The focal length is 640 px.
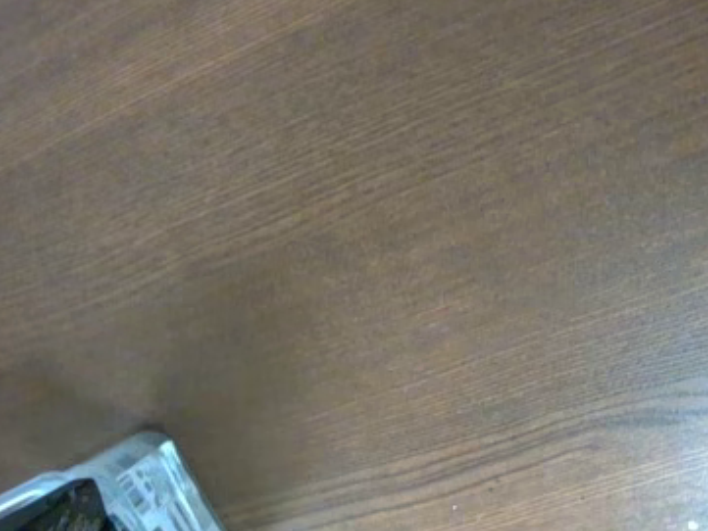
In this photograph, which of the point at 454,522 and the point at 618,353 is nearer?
the point at 618,353

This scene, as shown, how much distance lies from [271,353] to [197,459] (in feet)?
0.275

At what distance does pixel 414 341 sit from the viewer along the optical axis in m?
0.355

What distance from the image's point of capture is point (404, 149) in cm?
34.6

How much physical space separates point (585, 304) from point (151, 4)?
0.959 ft

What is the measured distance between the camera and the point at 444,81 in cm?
33.7

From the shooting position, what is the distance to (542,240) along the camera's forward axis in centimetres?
33.3

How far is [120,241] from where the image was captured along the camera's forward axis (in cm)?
38.9

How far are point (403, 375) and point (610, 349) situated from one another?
0.115 metres

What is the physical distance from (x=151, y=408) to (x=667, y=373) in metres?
0.300

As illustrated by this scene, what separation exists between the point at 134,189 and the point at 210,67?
0.083 metres

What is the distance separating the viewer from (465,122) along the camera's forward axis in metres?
0.337

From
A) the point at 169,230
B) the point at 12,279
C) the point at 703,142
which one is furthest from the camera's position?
the point at 12,279

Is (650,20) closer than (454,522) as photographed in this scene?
Yes

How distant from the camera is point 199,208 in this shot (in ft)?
1.233

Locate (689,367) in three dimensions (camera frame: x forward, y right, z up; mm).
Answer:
(322, 179, -54)

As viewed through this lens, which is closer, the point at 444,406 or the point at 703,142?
the point at 703,142

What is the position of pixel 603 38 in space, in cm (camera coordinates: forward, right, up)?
(31.7, 12.8, 11.6)

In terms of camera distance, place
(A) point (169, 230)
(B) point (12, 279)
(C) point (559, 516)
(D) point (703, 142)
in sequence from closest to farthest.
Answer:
(D) point (703, 142), (C) point (559, 516), (A) point (169, 230), (B) point (12, 279)

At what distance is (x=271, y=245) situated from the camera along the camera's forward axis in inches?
14.49

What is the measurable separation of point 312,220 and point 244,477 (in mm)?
161

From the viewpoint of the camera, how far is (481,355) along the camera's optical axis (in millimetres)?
347

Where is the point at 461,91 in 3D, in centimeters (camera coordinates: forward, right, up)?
(33.6, 5.8, 9.2)
